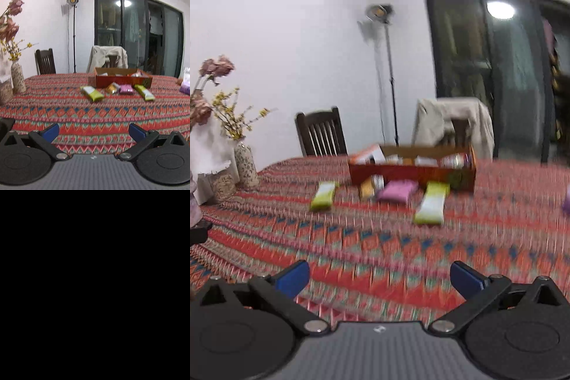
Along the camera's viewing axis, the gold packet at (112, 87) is 20.5 inches out.
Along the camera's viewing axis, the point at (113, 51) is 55.3 inches out.
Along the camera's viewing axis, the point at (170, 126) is 11.2 inches out.
